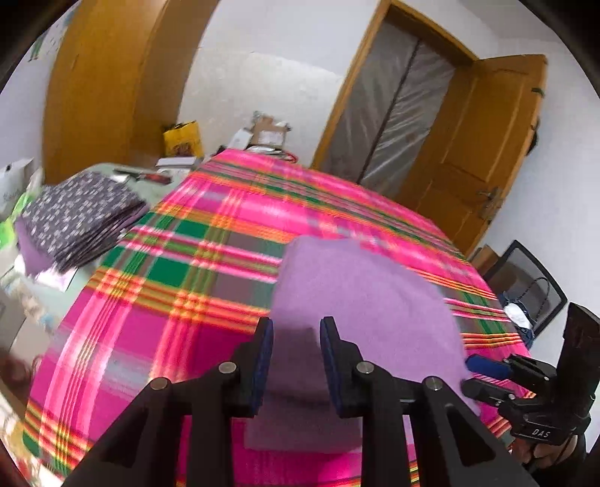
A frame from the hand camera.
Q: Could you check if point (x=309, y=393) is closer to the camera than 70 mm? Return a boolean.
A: false
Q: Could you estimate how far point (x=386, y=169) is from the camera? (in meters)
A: Roughly 1.685 m from the viewpoint.
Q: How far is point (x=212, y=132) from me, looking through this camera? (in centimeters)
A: Its depth is about 122.1 cm.
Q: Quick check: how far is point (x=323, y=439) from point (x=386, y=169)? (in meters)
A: ~1.940 m
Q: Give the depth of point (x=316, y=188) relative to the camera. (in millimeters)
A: It's 513 mm away.
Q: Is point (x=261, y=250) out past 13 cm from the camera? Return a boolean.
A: true
